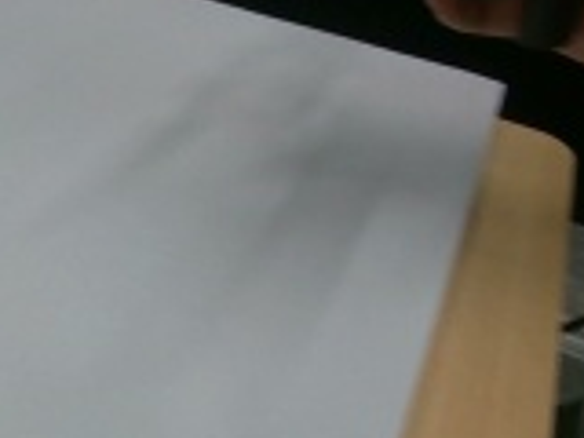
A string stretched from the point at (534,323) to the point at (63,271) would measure 225 millimeters.
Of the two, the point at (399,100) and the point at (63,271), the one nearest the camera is the point at (63,271).
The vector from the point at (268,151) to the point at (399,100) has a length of 119 millimeters.
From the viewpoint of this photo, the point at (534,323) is 404 millimeters away.
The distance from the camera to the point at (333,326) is 337 millimeters.
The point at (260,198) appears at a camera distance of 398 millimeters.
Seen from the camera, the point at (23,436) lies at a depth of 252 millimeters.
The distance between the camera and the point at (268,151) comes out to 438 millimeters.
